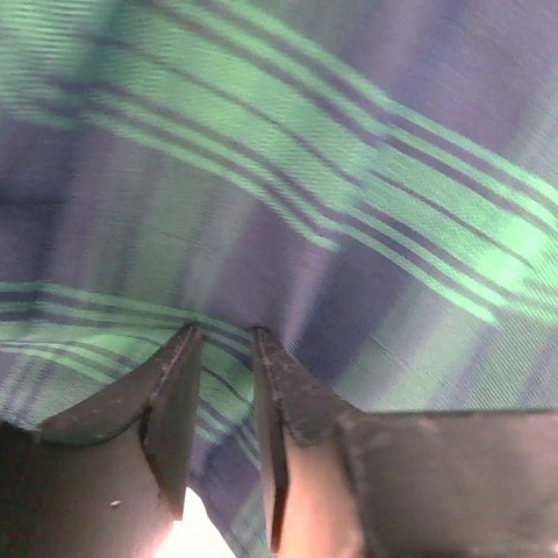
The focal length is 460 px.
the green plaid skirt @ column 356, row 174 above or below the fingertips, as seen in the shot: Above.
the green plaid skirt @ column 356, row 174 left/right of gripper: Right.
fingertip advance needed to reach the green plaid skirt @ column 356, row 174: 3 cm.
